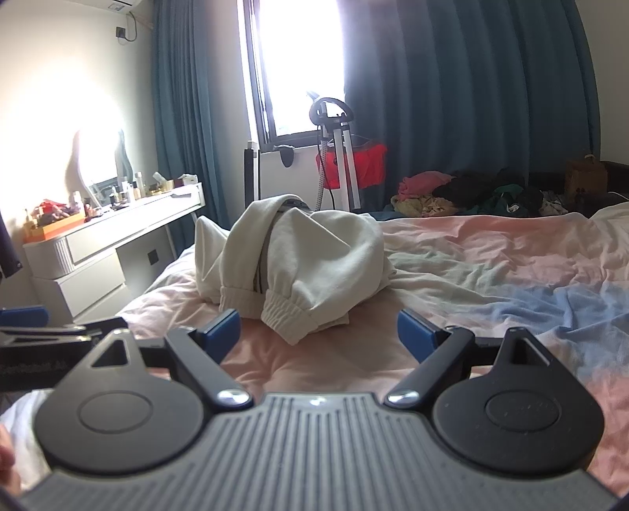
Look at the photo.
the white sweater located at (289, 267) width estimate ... 324 millimetres
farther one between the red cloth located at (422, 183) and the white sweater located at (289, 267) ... The red cloth
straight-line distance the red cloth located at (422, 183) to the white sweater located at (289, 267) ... 1239 millimetres
